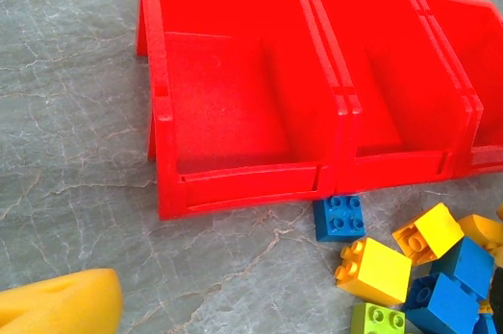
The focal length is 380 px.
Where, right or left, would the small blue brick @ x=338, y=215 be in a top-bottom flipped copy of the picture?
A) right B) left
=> A
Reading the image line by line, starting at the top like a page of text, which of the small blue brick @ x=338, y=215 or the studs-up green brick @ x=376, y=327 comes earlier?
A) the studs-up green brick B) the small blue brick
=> B
